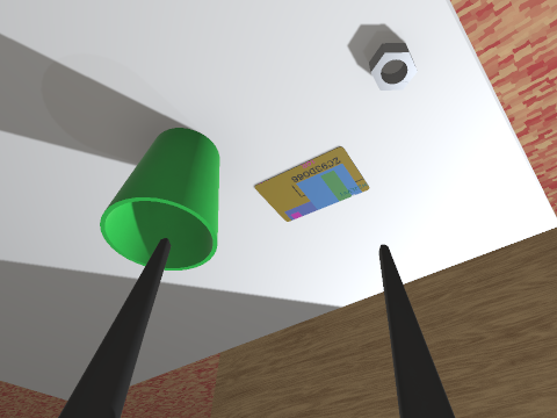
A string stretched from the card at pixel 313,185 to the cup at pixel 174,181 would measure 129 millimetres.
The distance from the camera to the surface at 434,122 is 296 millimetres.
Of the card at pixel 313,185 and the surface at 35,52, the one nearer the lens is the surface at 35,52.
